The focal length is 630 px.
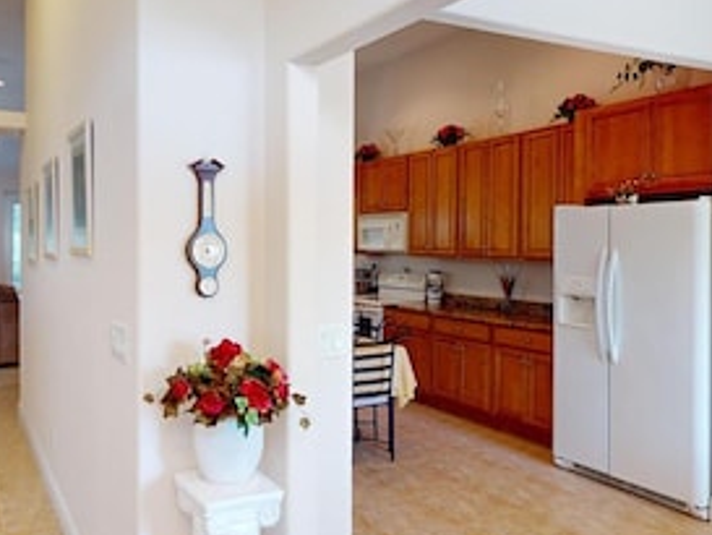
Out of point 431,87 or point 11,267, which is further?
point 11,267

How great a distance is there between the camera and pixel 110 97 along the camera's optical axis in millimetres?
2075

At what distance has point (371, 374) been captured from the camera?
13.5 ft

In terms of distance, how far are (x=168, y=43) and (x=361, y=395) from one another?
108 inches

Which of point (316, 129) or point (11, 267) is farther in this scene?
point (11, 267)

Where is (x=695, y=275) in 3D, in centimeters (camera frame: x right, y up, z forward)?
(168, -3, 375)

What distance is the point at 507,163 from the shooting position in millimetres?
5246

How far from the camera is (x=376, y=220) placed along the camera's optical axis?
21.3 feet

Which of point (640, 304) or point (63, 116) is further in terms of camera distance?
point (640, 304)

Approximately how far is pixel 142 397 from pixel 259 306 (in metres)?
0.47

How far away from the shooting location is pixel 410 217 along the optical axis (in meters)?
6.16

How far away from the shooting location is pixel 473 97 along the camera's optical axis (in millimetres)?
5946

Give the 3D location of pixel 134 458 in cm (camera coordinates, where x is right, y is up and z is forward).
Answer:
(-70, -60, 188)

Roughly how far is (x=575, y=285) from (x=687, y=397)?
86 centimetres

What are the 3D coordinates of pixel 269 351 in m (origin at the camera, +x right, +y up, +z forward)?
(-0.29, -0.27, 2.01)

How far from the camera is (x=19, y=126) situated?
4.47m

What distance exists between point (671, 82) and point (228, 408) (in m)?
3.90

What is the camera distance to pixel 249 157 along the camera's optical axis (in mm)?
1991

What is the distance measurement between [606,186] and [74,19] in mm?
3395

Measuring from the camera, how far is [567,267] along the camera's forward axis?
4.35m

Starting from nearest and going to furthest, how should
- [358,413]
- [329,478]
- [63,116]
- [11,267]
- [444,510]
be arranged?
[329,478], [63,116], [444,510], [358,413], [11,267]

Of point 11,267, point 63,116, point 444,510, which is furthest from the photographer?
point 11,267

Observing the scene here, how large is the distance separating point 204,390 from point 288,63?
0.99m
